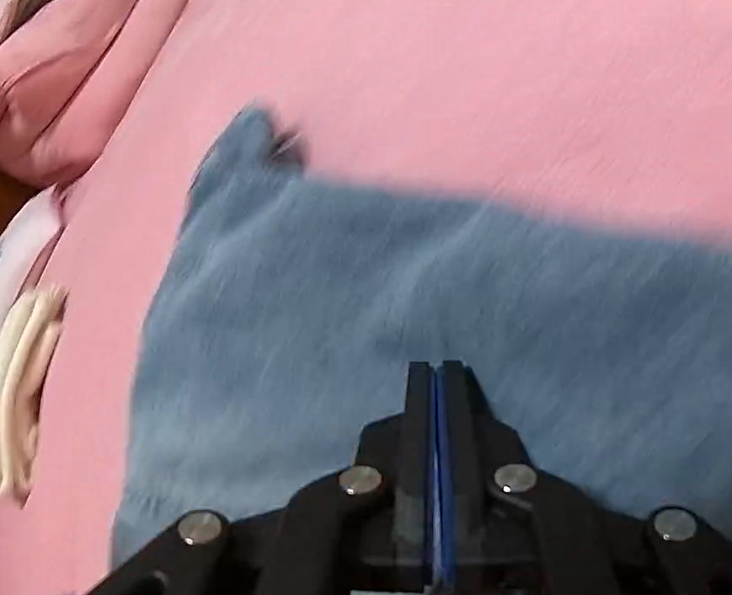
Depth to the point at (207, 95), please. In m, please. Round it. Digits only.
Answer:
0.45
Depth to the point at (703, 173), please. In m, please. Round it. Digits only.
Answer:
0.10
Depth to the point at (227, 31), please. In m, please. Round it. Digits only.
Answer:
0.53
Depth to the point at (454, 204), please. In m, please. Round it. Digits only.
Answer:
0.14
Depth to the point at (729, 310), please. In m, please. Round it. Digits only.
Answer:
0.08
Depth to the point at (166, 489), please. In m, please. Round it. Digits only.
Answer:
0.17
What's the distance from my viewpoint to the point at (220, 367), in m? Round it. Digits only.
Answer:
0.17
